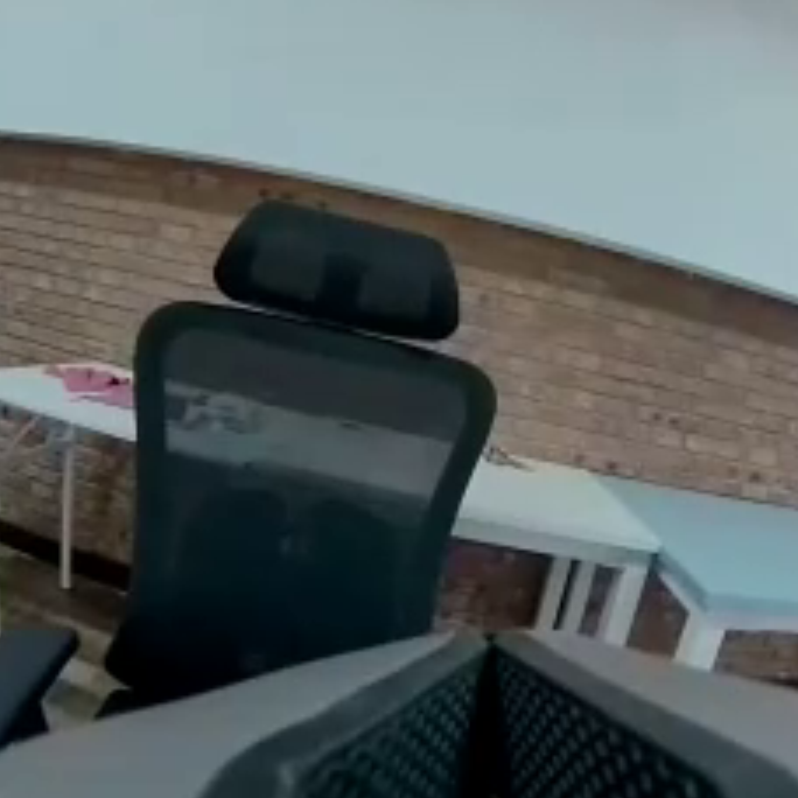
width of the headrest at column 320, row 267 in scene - 15.5 cm
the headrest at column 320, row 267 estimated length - 32.8 cm
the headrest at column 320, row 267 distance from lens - 71.9 cm
